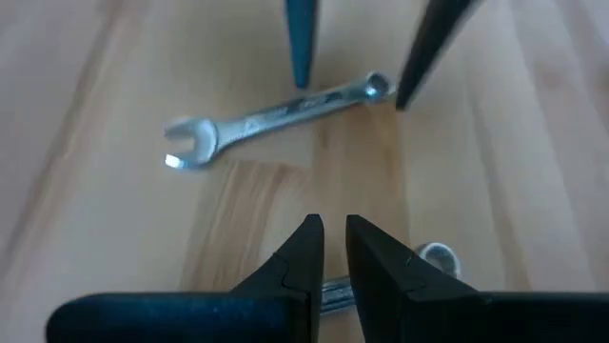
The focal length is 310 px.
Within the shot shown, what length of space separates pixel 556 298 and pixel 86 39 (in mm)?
180

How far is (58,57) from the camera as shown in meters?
0.131

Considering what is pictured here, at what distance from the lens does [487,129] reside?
6.37 inches

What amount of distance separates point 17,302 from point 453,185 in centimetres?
16.8

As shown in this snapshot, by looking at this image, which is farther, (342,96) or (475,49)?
(475,49)

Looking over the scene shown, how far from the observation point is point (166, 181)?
0.118 metres

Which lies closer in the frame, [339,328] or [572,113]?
[339,328]

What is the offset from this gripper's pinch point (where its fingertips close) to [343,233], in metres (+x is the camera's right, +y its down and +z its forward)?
(0.004, 0.005, 0.013)

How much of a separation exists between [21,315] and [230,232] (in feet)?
0.216

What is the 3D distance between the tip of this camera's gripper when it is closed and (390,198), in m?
0.036

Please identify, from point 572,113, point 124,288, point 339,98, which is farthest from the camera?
point 572,113

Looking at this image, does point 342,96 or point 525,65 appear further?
point 525,65

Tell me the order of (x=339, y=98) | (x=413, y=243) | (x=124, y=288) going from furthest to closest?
(x=339, y=98), (x=413, y=243), (x=124, y=288)

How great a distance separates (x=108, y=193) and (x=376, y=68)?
0.450 feet

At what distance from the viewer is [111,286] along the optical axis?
0.329 feet

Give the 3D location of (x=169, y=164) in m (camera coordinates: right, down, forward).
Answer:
(-0.054, -0.004, 0.121)

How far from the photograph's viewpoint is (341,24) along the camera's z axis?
17.4 centimetres

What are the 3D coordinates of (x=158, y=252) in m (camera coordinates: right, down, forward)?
(-0.052, 0.027, 0.107)

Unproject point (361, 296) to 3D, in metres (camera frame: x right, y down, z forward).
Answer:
(0.015, 0.035, 0.087)

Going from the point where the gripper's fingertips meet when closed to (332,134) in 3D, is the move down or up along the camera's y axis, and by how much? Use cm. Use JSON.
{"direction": "up", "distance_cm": 3.7}

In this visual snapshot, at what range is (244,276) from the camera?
0.109m

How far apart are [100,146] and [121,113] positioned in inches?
0.64

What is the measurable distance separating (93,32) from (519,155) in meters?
0.216

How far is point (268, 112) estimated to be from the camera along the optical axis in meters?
0.138

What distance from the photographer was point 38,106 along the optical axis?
0.120 m

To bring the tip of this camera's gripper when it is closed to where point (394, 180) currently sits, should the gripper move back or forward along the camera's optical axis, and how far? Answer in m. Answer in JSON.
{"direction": "forward", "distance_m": 0.028}

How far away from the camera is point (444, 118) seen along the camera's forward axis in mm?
158
